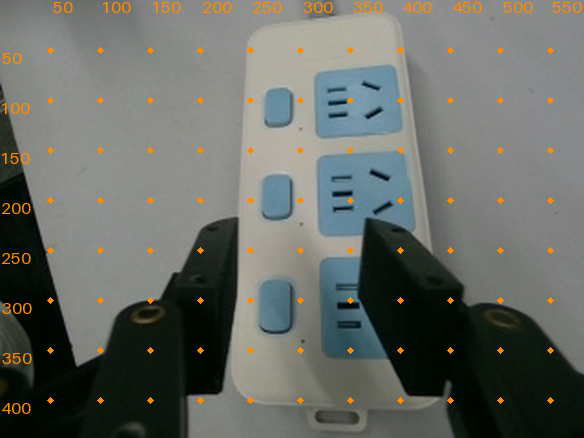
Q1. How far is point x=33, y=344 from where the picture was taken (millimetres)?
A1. 286 mm

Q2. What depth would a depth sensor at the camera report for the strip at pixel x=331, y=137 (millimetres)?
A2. 162 mm

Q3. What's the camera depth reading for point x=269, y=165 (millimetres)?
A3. 161 mm

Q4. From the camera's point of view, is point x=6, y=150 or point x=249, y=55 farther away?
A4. Point x=6, y=150

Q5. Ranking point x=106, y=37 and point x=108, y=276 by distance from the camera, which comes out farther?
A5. Point x=106, y=37

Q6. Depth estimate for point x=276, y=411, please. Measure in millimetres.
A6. 153 mm

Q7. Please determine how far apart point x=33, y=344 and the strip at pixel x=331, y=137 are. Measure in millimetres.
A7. 278 mm

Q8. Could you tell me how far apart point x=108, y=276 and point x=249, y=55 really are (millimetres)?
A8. 124 mm

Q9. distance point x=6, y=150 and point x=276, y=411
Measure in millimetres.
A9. 1305 mm

